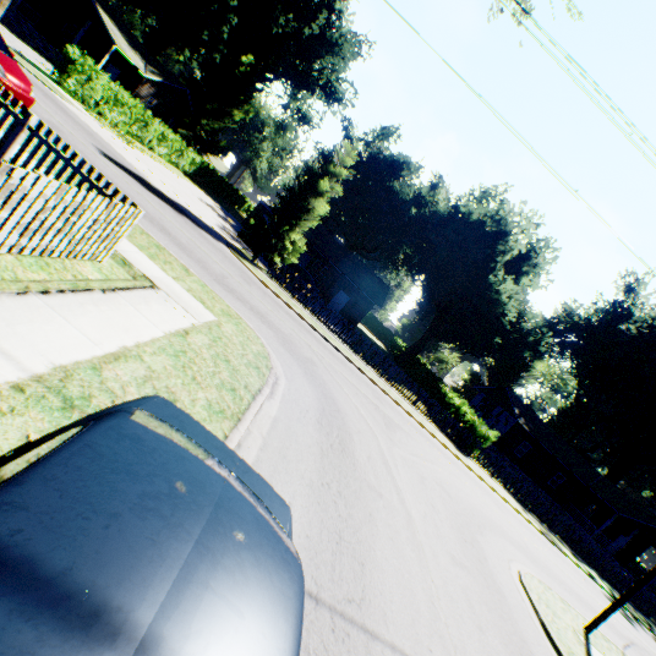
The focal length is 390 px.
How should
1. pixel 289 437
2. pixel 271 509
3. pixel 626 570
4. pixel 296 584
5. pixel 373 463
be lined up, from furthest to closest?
pixel 626 570, pixel 373 463, pixel 289 437, pixel 271 509, pixel 296 584

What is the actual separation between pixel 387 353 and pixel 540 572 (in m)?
37.6

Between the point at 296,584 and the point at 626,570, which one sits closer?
the point at 296,584

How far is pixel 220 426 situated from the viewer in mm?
5751

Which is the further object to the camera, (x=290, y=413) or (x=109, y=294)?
(x=290, y=413)

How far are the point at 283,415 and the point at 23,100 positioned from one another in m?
12.0

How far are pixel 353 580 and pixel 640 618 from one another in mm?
29464

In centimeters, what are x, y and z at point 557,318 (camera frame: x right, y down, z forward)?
(3841, -146, 6471)

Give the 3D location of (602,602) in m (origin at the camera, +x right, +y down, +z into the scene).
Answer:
(13.25, 13.26, 18.24)

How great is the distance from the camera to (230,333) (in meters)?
9.60

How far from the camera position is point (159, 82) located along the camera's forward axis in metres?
38.5

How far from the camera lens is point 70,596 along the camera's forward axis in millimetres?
1154

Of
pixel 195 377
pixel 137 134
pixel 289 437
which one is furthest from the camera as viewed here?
pixel 137 134

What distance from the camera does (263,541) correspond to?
6.57ft

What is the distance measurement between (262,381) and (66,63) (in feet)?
83.5

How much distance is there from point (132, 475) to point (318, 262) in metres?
35.0

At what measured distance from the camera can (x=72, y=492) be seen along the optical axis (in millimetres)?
1443

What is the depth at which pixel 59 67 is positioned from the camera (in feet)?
75.1

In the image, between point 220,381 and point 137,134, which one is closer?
point 220,381

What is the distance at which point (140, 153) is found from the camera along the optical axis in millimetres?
26886

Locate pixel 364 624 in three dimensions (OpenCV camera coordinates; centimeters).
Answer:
(44, 360, 464)

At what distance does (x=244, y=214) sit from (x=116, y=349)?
6427 centimetres

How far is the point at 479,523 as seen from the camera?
1289cm
